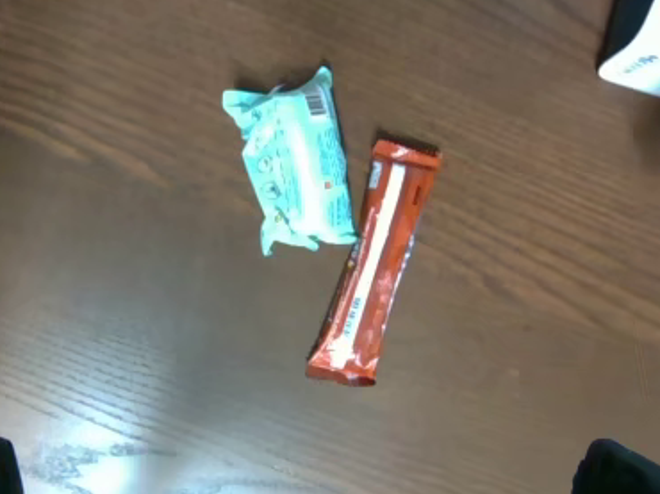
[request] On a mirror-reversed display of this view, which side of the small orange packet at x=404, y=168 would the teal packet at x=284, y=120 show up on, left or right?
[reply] right
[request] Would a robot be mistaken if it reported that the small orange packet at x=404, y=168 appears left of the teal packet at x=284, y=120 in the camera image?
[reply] yes
